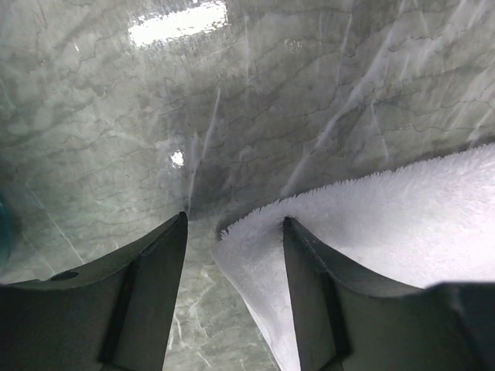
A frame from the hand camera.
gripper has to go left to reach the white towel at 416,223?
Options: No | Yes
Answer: No
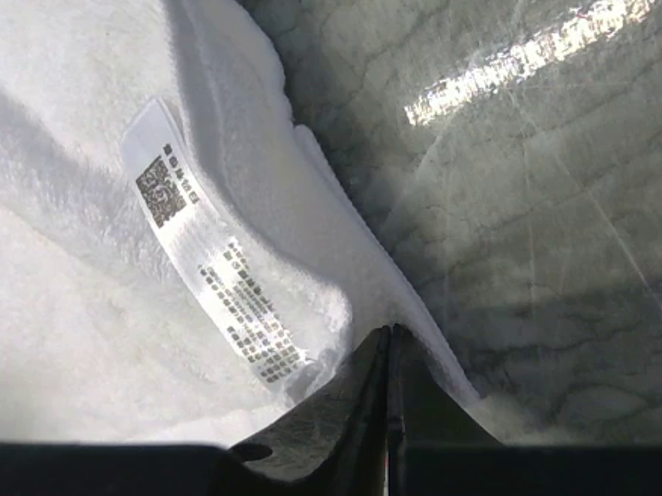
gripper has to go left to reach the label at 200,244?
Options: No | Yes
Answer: Yes
